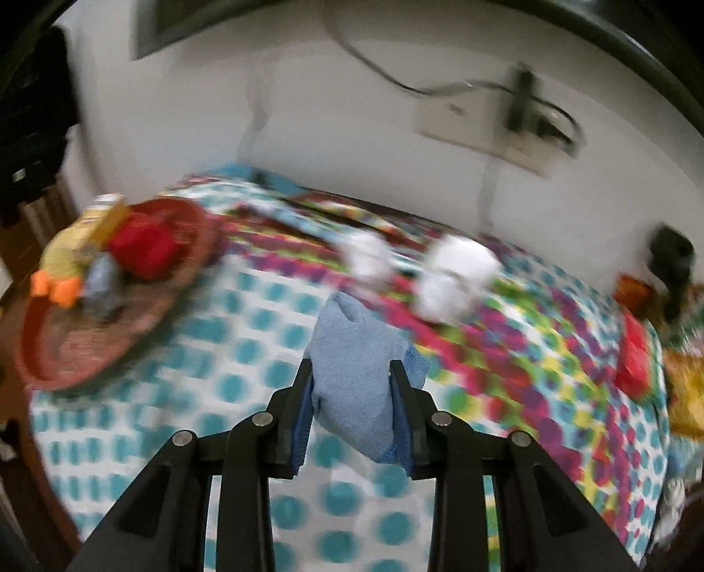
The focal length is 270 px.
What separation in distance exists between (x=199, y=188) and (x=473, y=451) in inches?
18.18

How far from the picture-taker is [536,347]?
21.9 centimetres

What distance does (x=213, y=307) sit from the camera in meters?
0.218

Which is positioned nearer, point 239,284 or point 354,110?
point 239,284

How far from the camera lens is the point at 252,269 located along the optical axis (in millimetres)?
272

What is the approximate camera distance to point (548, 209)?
0.270 meters

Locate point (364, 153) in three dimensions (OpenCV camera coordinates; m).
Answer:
(0.018, -0.203, 0.339)

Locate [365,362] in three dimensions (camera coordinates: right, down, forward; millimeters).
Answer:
(6, 27, 112)

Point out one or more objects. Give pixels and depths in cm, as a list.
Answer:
- rolled blue sock (357, 374): 10.9 cm
- spotted cloth (247, 352): 20.7 cm

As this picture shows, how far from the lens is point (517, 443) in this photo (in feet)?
0.201

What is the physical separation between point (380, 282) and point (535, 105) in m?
0.273

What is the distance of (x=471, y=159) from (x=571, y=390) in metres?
0.285

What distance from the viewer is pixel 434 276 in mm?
220

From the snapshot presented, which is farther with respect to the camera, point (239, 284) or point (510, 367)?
point (239, 284)

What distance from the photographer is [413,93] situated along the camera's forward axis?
25.3cm

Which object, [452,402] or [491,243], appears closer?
[452,402]

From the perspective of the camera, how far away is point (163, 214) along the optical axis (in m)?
0.301

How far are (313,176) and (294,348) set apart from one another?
0.981ft
